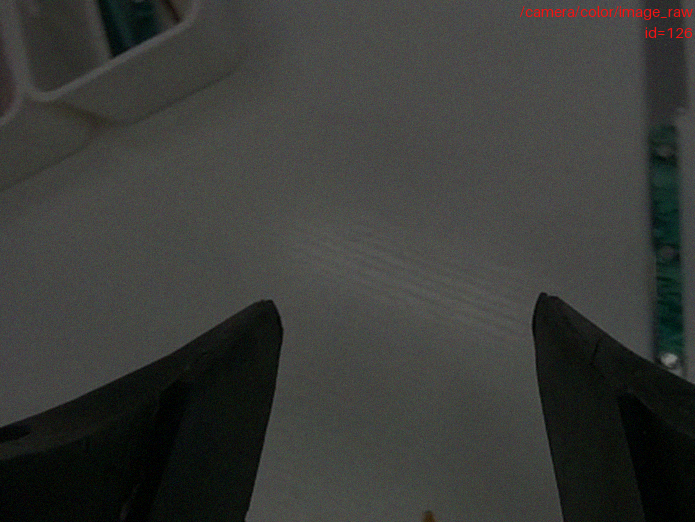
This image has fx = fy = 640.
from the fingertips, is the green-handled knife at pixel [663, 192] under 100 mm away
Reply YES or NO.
NO
